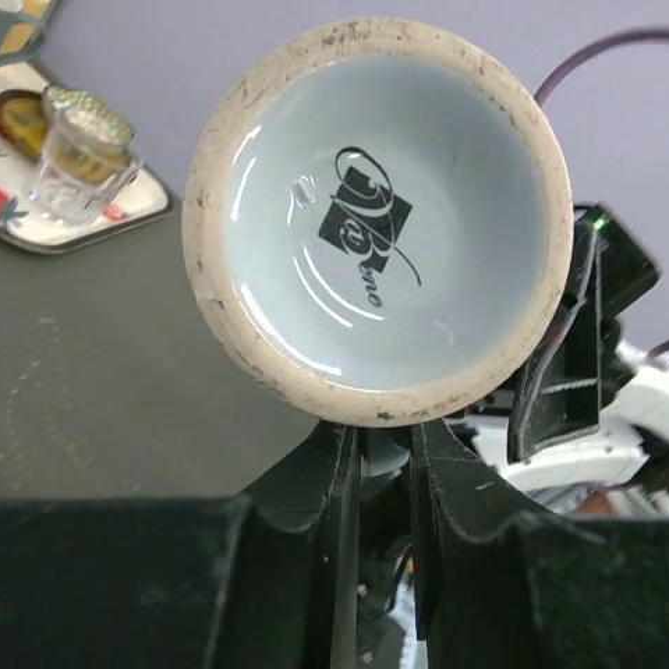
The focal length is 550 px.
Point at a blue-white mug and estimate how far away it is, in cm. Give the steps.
Pixel: (379, 205)
Edge pixels: (184, 222), (572, 222)
Apparent span = 572 - 184 = 388 px
Actual span ≈ 6.2 cm
Depth = focal length * actual span / apparent span = 550 * 6.2 / 388 = 8.8 cm
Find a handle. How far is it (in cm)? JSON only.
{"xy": [35, 41], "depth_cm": 60.0}
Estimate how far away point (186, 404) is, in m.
0.507
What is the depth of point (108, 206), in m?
0.606
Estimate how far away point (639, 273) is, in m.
0.328
